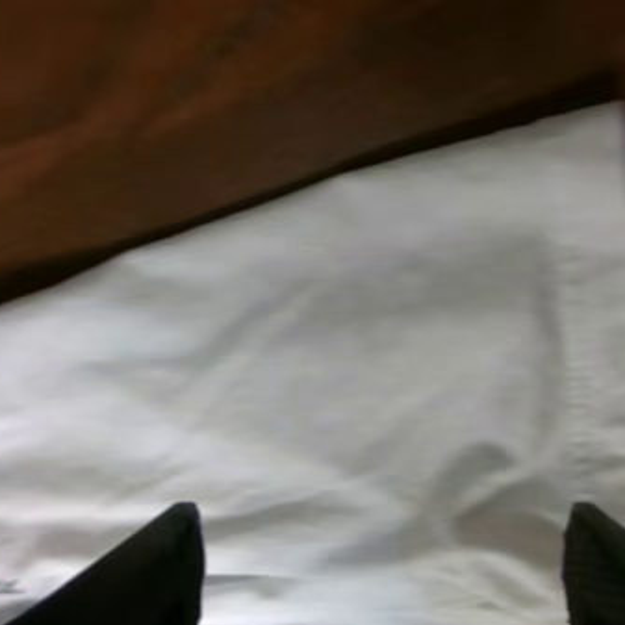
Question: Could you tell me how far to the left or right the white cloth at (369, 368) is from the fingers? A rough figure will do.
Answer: left: 4 millimetres

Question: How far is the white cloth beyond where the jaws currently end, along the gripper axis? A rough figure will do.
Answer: around 95 millimetres

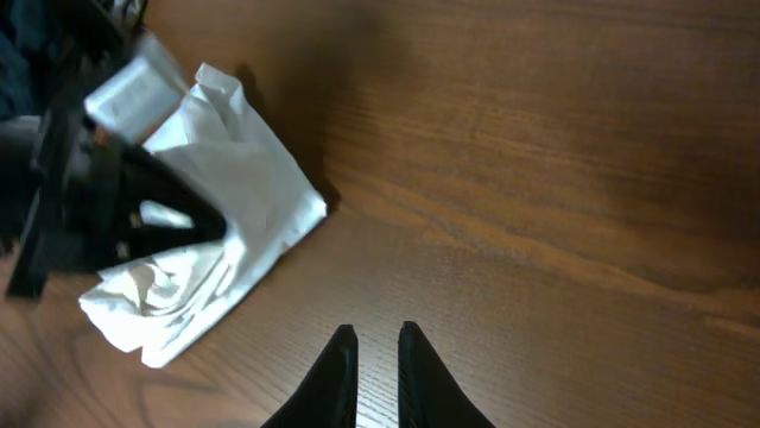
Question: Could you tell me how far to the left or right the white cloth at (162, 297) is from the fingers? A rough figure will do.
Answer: left: 180 millimetres

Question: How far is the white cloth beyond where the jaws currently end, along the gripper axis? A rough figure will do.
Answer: around 187 millimetres

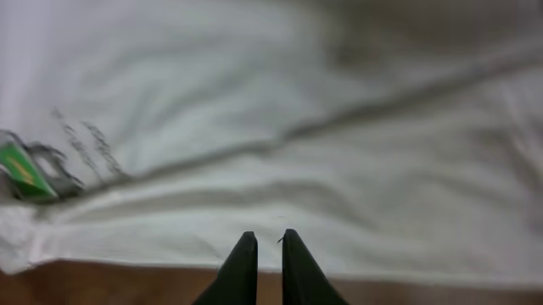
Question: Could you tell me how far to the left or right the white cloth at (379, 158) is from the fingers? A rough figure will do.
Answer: right: 57 millimetres

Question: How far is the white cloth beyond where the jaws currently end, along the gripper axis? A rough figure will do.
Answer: around 58 millimetres

